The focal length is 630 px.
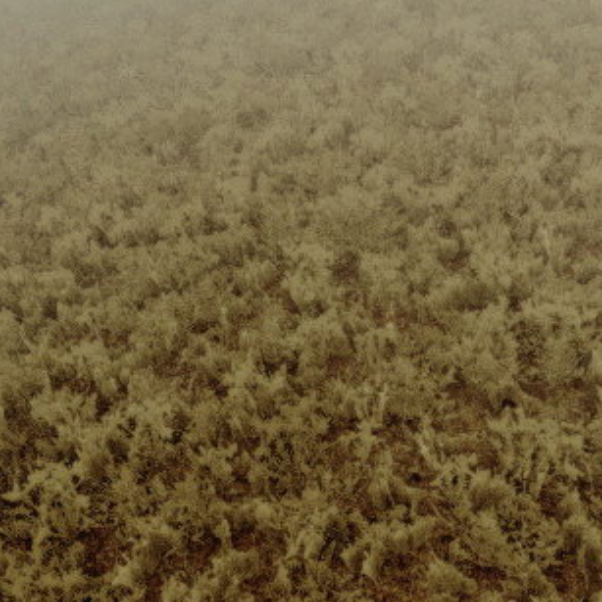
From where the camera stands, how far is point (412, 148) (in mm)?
7887

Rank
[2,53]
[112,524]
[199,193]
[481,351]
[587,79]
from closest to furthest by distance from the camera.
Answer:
[112,524] → [481,351] → [199,193] → [587,79] → [2,53]

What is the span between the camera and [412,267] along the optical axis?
6604mm

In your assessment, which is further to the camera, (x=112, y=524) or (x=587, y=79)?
(x=587, y=79)

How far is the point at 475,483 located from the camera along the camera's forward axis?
4926 mm

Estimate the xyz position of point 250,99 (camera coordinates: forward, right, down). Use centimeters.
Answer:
(1008, -85, -338)

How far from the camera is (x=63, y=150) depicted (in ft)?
32.9

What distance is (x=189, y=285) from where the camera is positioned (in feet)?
23.2

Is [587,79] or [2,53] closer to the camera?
[587,79]

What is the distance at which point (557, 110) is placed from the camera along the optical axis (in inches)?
304

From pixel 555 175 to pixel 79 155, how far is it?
7057 mm

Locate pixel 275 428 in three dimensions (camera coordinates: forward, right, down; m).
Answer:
(5.10, -0.23, 0.94)

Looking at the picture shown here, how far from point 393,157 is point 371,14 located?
507 cm

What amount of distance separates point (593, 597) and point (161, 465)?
319 centimetres

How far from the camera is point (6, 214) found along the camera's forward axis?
9169 mm

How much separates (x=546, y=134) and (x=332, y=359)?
3748mm

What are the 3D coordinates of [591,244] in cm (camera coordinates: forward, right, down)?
(699, 295, -65)

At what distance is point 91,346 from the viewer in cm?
624

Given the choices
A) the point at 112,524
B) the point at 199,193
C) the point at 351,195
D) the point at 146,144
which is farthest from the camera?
the point at 146,144

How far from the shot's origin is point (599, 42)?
9.23 m

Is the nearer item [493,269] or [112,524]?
[112,524]

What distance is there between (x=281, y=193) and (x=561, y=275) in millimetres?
3566

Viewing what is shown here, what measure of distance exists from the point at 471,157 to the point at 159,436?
541cm
